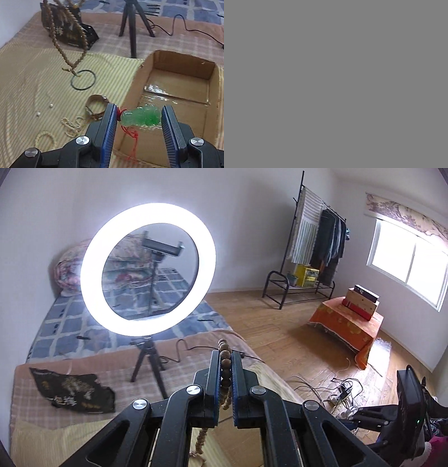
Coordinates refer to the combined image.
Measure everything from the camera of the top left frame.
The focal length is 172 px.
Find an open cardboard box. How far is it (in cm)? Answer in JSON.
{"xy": [180, 65], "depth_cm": 42.1}
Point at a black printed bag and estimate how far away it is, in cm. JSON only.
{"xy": [71, 31], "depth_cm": 52.0}
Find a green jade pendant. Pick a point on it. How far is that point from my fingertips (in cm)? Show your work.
Where the fingertips would meet: pixel (138, 110), depth ≈ 12.9 cm
Green jade pendant: pixel (143, 117), depth ≈ 11.6 cm
Ahead = object depth - fingertip depth = 11.6 - 12.9 = -1.3 cm
Right of the fingertips ≈ 0.3 cm
Down from the fingertips ≈ 0.1 cm
Distance = √(ahead² + right² + down²) = √((-1.3)² + 0.3² + 0.1²) = 1.3 cm
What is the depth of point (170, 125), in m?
0.09
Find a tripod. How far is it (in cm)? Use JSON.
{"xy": [130, 9], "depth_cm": 45.5}
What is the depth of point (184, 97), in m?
0.38
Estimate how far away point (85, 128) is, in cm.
34.6
